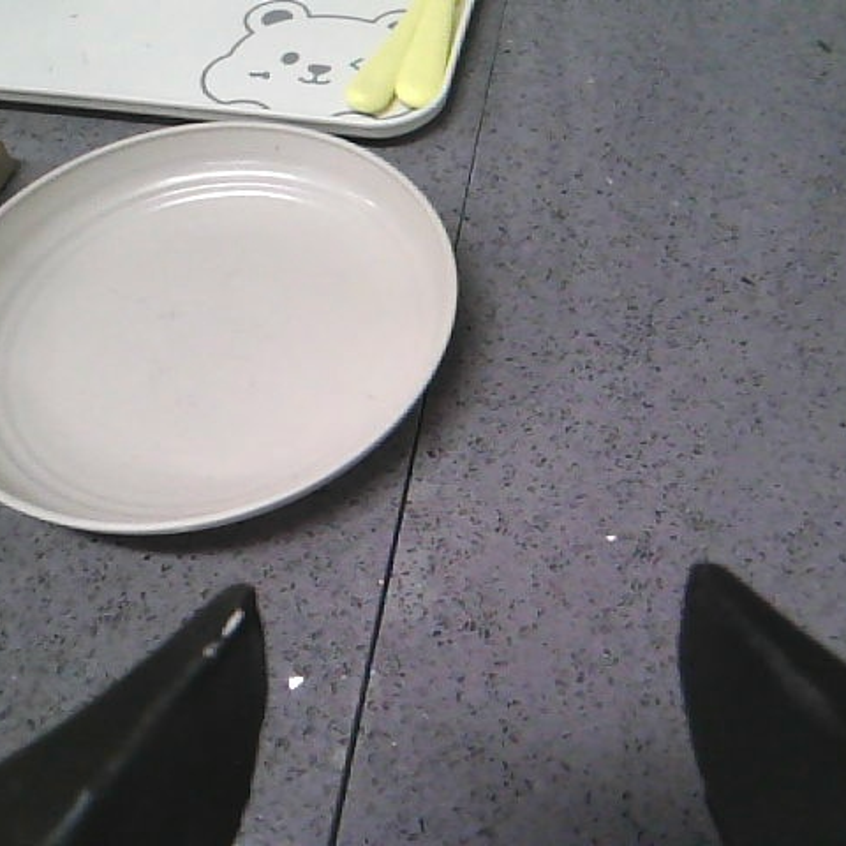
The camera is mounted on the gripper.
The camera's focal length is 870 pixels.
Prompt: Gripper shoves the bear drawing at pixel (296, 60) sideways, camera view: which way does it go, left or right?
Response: left

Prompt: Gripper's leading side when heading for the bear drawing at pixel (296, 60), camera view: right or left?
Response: left

